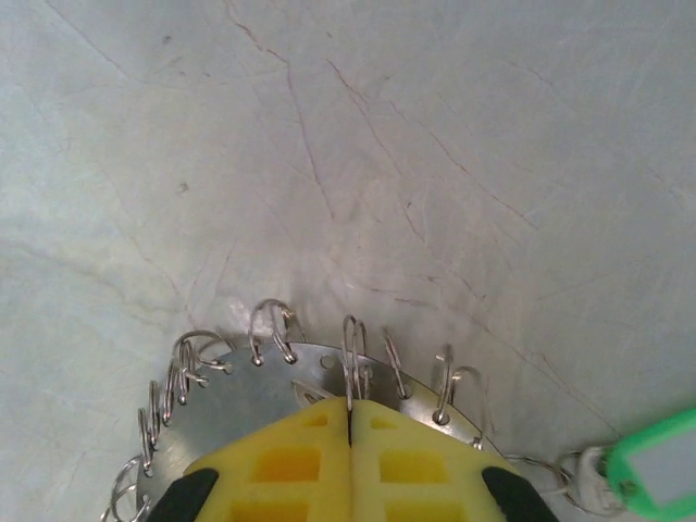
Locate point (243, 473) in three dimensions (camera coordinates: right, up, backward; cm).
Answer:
(-1.5, -3.1, -6.3)

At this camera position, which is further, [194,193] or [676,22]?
[194,193]

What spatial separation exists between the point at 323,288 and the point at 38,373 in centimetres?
13.7

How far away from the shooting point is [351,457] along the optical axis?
0.220 feet

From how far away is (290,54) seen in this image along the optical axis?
0.500 feet

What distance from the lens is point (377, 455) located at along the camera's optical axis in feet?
0.23

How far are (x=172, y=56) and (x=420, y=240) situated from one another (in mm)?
123

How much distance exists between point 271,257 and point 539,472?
109 mm

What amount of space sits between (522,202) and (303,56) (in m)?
0.09

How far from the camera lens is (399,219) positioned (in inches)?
5.47

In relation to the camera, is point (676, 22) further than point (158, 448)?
No

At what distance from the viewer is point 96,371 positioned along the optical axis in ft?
0.57

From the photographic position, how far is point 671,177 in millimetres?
117

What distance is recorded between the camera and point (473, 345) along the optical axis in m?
0.13

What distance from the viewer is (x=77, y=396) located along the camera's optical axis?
0.581 feet

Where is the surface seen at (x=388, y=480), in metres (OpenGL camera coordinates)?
(0.008, -0.036, -0.071)

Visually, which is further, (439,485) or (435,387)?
(435,387)
